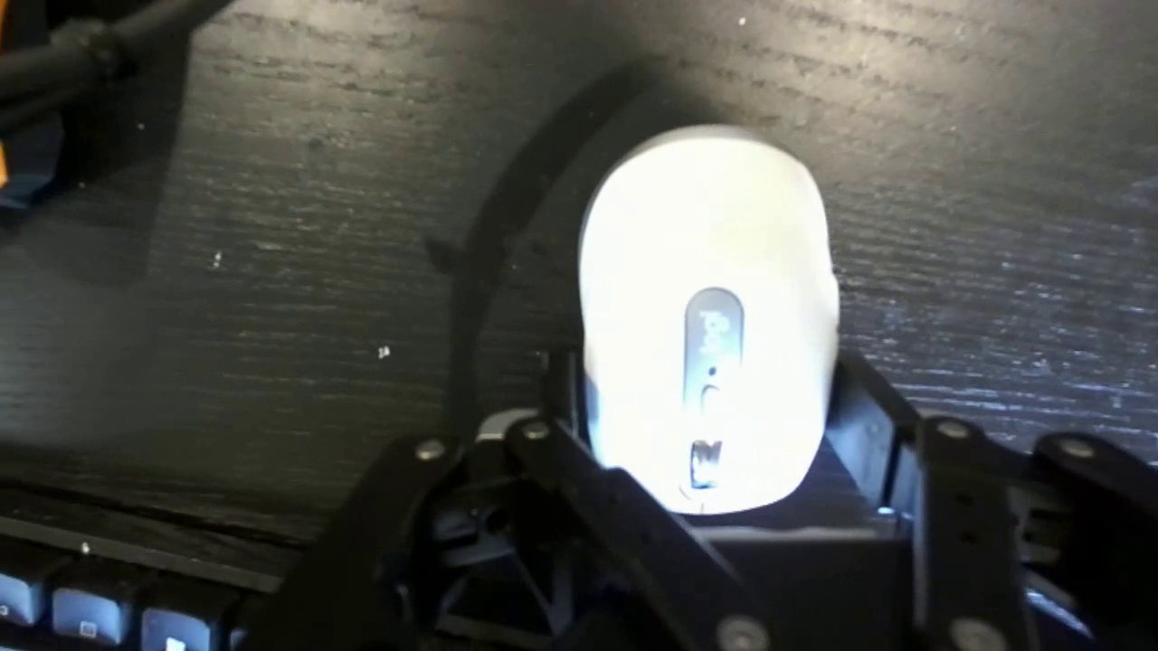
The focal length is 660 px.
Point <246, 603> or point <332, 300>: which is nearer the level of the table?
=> point <332, 300>
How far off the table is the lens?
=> roughly 18.0 cm
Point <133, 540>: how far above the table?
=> roughly 2.0 cm
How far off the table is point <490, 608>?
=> roughly 1.7 cm
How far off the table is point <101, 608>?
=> roughly 3.5 cm
